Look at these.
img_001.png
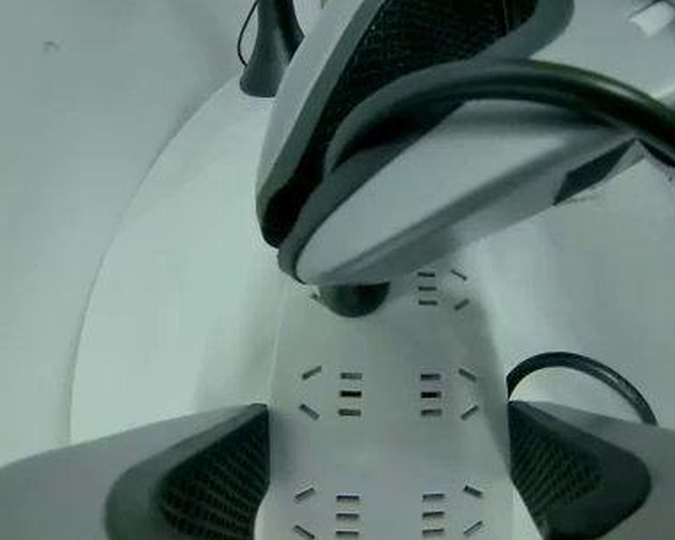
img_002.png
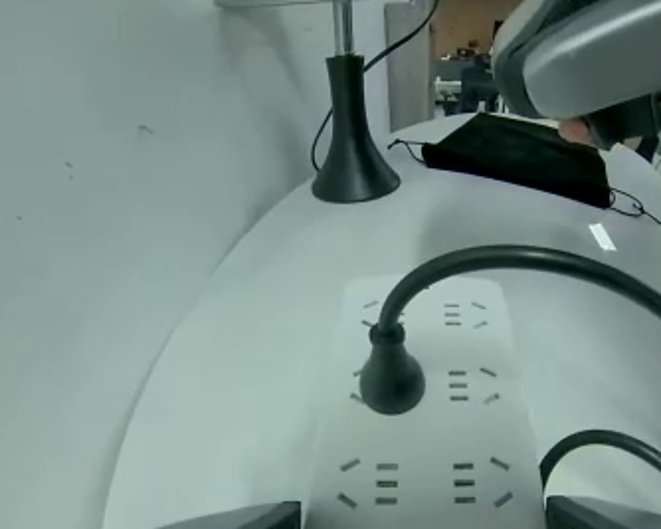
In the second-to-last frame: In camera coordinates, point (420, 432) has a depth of 0.08 m.
